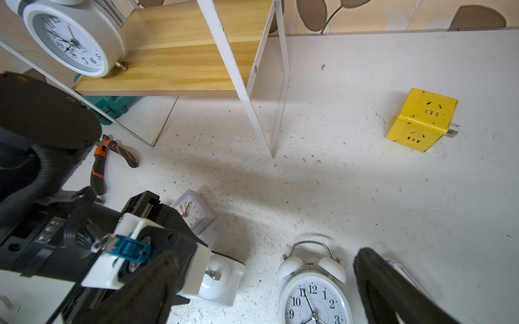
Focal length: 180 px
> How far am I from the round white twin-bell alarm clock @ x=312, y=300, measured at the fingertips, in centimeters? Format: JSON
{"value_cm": 17.1}
